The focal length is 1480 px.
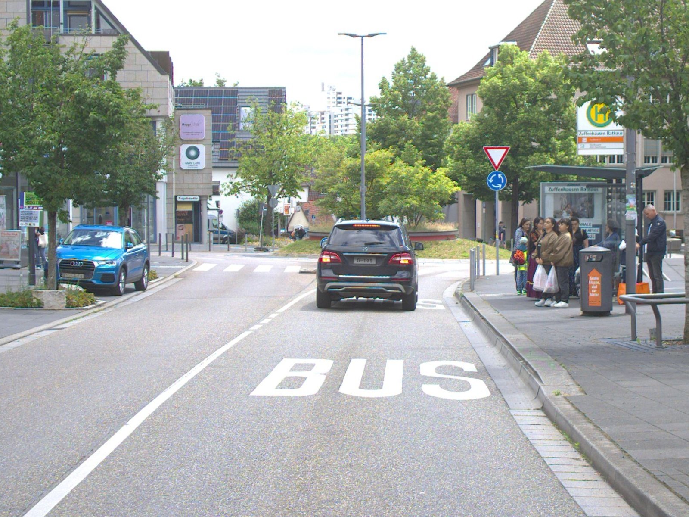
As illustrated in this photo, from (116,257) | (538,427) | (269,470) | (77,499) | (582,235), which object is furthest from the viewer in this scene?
(116,257)

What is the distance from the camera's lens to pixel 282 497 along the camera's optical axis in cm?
866

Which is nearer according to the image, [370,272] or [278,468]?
[278,468]

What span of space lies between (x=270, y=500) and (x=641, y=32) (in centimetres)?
1119

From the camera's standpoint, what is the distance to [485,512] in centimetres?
825

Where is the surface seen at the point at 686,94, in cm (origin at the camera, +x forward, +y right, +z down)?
(1677, 388, -185)

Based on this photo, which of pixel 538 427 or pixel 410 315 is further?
pixel 410 315

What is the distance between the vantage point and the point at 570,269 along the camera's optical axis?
25.5m

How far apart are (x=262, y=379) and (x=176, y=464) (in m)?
5.66

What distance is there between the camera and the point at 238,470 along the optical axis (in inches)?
379

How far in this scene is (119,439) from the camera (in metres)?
11.0

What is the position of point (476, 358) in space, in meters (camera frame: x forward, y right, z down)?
(18.47, 1.65, 1.24)

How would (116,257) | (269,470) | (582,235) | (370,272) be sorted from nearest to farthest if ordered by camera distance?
(269,470)
(582,235)
(370,272)
(116,257)

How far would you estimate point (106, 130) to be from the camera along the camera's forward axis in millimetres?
29645

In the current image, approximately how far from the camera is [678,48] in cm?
1666

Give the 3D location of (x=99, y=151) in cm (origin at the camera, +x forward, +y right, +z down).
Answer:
(3039, -505, -219)

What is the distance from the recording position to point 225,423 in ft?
39.3

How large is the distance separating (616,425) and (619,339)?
7.66m

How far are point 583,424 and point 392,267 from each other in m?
16.3

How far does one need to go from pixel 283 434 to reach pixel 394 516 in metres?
3.27

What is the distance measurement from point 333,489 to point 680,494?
2064mm

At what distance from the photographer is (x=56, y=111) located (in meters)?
30.4

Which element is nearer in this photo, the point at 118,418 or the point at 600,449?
the point at 600,449
